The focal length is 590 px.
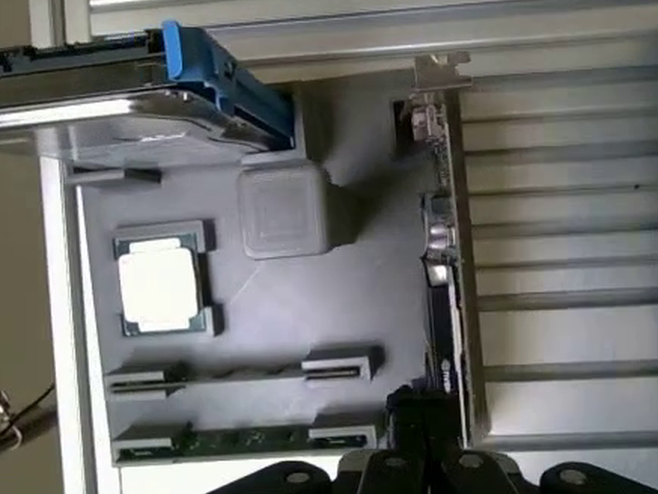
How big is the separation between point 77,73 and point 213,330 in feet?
0.560

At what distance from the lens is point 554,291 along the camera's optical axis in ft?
1.029

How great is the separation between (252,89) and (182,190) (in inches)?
4.70

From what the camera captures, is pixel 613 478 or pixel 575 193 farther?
pixel 575 193

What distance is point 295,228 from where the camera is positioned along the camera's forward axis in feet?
0.611

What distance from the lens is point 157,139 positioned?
9.19 inches

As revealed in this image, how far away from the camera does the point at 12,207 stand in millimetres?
1288

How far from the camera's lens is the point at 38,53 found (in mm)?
188

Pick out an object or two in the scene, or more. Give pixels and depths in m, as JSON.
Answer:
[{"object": "grey parts tray", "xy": [345, 321], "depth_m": 0.323}, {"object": "ram", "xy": [249, 443], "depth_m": 0.321}, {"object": "square silver processor", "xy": [161, 288], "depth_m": 0.327}]

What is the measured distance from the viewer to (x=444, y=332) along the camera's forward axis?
0.797 feet

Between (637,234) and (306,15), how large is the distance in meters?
0.217

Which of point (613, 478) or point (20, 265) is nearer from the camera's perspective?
point (613, 478)

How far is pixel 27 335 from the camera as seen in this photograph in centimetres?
128.7

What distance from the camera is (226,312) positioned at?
1.100 feet

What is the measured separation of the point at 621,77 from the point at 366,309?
183 millimetres

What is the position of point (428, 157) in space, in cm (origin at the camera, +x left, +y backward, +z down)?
(-5.3, -31.1, -4.7)

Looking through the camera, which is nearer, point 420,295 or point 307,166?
point 307,166

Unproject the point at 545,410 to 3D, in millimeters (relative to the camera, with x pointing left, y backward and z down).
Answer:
(-119, -317, 90)
